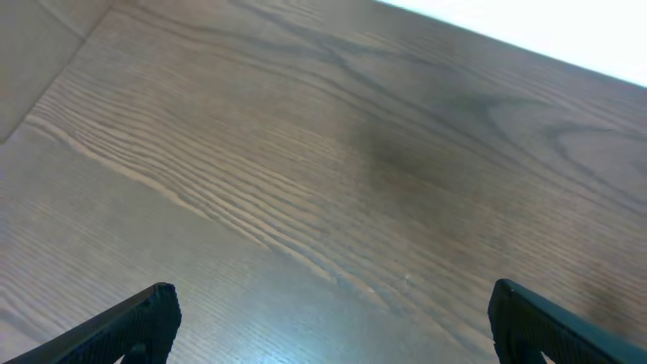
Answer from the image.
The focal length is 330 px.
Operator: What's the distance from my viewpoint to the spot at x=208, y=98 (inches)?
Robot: Estimated at 16.4 in.
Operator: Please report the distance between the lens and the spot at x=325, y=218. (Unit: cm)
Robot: 36.2 cm from the camera.
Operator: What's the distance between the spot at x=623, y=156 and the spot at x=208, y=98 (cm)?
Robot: Roughly 48.5 cm in a straight line.
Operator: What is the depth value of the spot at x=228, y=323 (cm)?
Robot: The depth is 33.9 cm.
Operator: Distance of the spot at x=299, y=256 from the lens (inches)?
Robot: It's 13.9 in away.
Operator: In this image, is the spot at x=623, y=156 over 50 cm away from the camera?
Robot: No.
